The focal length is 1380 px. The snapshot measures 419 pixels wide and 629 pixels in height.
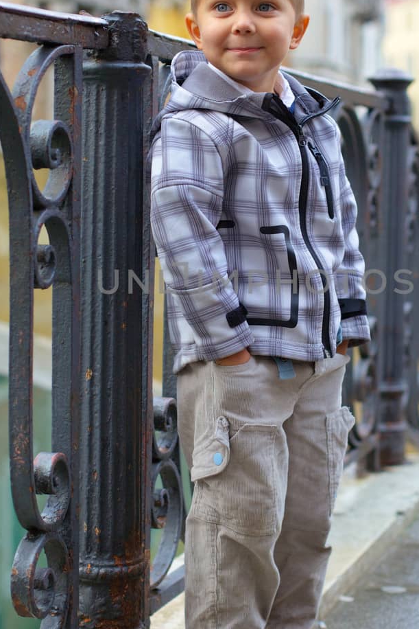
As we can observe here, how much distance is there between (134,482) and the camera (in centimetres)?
228

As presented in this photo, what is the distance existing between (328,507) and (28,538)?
24.7 inches

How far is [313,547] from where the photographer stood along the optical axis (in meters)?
2.46

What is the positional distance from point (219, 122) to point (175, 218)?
0.17 meters

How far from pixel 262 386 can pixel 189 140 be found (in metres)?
0.42

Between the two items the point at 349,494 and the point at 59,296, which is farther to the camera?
the point at 349,494

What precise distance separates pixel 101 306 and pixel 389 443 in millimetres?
2465

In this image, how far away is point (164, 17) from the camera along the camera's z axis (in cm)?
2198

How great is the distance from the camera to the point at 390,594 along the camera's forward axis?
3.24 m

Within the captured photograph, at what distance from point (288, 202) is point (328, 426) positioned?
0.41 meters

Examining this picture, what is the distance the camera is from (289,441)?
93.9 inches

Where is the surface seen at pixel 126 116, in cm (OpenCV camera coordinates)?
(-13, -31, 219)

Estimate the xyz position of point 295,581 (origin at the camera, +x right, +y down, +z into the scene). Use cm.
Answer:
(15, 48, 247)

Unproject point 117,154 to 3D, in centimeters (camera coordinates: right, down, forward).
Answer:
(-15, -25, 219)

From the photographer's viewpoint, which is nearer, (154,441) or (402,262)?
(154,441)

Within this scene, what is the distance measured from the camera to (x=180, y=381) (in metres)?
2.32

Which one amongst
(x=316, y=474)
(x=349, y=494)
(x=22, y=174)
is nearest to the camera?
(x=22, y=174)

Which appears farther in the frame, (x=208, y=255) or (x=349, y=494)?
(x=349, y=494)

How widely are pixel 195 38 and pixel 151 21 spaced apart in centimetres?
1929

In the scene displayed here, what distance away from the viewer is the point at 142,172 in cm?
223

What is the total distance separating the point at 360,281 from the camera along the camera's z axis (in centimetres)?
254

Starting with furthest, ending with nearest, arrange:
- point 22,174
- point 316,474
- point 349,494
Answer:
point 349,494
point 316,474
point 22,174

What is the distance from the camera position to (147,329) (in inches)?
91.0
